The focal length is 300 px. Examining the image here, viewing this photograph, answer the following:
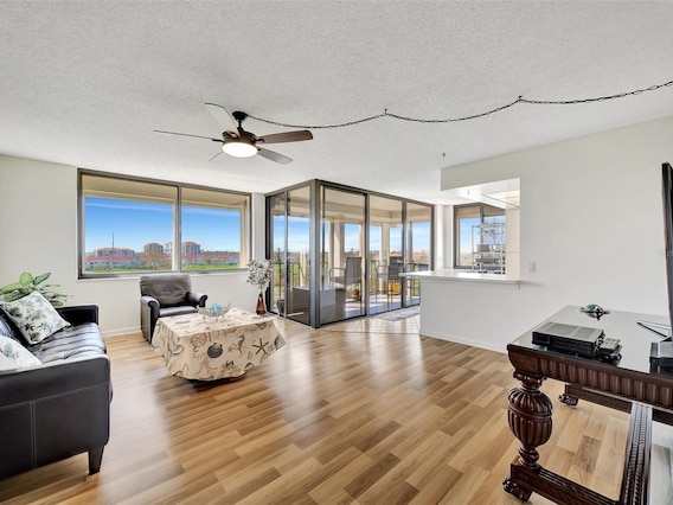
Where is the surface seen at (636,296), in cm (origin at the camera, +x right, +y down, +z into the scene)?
(289, 43, 306)

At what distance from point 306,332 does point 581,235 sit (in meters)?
3.71

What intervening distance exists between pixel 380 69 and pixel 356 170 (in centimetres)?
253

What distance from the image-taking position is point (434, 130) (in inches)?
122

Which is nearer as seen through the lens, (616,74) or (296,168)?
(616,74)

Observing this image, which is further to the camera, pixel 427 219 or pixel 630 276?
pixel 427 219

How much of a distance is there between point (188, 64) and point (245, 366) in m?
2.55

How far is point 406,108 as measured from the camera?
8.48 ft

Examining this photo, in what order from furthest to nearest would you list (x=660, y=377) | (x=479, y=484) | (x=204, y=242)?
(x=204, y=242) > (x=479, y=484) > (x=660, y=377)

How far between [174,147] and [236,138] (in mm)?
1454

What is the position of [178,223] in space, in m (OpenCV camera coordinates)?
(-2.80, -0.51, 5.17)

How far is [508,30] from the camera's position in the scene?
170cm

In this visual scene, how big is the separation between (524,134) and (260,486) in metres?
3.81

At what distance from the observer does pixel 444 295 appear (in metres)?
4.50

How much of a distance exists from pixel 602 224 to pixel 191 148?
4566mm

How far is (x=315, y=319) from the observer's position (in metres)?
5.08

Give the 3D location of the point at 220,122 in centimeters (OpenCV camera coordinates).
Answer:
(-88, -98, 224)

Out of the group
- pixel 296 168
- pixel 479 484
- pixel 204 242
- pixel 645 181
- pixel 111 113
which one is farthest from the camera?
pixel 204 242

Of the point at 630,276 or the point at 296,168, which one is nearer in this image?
the point at 630,276

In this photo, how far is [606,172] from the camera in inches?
127

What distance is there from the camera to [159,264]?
16.6ft

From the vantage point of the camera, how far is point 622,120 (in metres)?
2.95

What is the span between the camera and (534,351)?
60.0 inches
